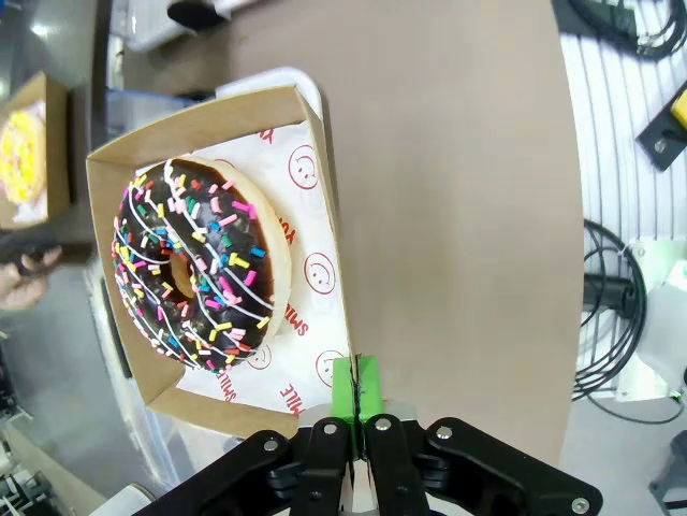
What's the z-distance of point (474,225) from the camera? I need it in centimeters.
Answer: 36.8 centimeters
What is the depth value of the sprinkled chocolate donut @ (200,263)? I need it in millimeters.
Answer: 138 millimeters
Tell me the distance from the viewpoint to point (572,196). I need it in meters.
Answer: 0.328 meters
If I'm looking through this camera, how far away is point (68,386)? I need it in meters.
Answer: 2.474 meters
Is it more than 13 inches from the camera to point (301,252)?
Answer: no
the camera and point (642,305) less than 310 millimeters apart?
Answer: no
